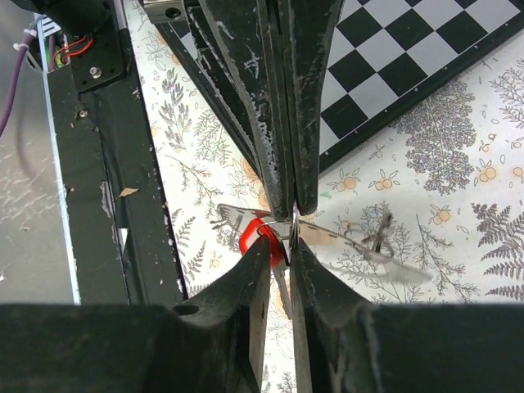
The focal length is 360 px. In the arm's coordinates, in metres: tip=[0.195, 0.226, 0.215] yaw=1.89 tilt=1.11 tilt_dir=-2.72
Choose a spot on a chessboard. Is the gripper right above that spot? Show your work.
Chessboard: at (408, 42)
Going straight down, the gripper lands at: (323, 265)
Offset right in the picture ≈ 0.094 m
Offset up in the picture ≈ 0.218 m
Picture right, in the arm's axes = (cos(yaw), sin(yaw)) = (cos(1.89), sin(1.89)) = (-0.314, 0.949)
Picture up, in the arm's axes = (-sin(yaw), cos(yaw)) = (-0.949, -0.314)
Move = offset right × picture right + offset up × picture up = 0.094 × (-0.314, 0.949) + 0.218 × (-0.949, -0.314) = (-0.236, 0.021) m
Target = tip + move = (0.195, 0.226) + (-0.236, 0.021) = (-0.041, 0.247) m
Length of the move = √((-0.236)² + 0.021²) = 0.237 m
Lined up (within 0.02 m)? 0.237 ≥ 0.02, so no
